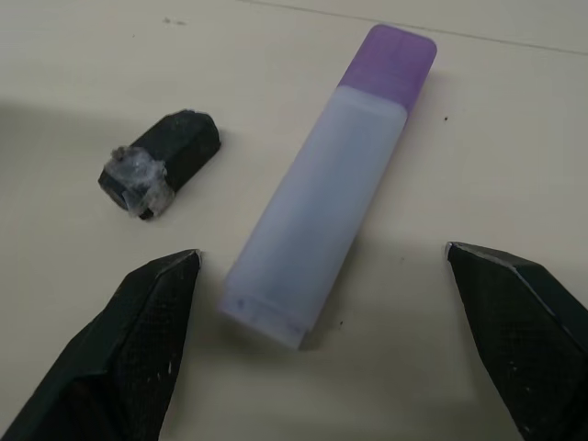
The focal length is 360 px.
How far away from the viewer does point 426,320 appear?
100 millimetres

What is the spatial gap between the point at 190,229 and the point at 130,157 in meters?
0.028

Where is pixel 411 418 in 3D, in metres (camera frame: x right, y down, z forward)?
(0.030, 0.049, 0.089)

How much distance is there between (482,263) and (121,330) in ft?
0.253

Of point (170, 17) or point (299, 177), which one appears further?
point (170, 17)

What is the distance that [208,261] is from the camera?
0.108m

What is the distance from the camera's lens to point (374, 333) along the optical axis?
98mm

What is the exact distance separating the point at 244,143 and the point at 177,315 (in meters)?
0.069

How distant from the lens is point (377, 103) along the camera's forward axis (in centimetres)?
11.2

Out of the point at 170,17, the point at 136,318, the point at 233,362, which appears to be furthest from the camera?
the point at 170,17

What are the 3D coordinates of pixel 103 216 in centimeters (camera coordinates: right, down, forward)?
(-5.9, -0.1, 11.5)

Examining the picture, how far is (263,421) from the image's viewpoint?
0.088 m

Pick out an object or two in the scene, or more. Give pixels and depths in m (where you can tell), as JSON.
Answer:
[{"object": "cream table", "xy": [515, 119]}, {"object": "lilac marker", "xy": [317, 207], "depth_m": 0.096}]

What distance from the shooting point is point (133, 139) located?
0.129 metres

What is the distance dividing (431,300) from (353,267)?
0.078 ft

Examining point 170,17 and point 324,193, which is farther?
point 170,17

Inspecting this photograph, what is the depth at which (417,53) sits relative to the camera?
0.399 feet

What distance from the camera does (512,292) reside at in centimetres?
7.2
